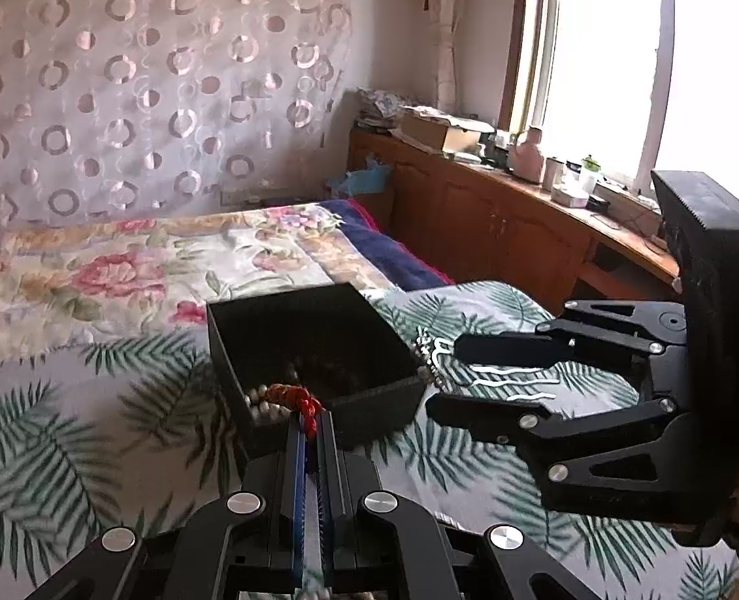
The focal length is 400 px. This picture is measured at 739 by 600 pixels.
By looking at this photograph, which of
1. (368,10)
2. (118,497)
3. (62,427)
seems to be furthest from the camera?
(368,10)

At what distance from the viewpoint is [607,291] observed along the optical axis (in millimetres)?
1190

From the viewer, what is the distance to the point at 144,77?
1446 millimetres

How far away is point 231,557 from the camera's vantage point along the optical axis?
61mm

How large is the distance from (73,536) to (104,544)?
0.186 m

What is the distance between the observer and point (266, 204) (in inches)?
83.45

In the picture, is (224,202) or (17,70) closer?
(17,70)

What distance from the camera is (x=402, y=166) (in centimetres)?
193.8

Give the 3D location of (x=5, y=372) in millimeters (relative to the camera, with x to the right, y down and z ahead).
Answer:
(-316, 60, 240)

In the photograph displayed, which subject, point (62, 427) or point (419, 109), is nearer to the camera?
point (62, 427)

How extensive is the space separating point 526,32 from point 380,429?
2.123 metres

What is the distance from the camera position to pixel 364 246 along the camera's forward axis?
1288 millimetres

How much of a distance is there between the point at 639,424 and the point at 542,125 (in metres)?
2.147

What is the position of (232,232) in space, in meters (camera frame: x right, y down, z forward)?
(-0.438, -0.224, 1.234)

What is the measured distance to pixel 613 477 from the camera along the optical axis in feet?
0.366

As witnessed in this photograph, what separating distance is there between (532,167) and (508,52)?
2.269 feet

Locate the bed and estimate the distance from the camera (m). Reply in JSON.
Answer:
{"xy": [4, 440], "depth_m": 0.190}

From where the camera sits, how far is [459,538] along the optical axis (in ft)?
0.240
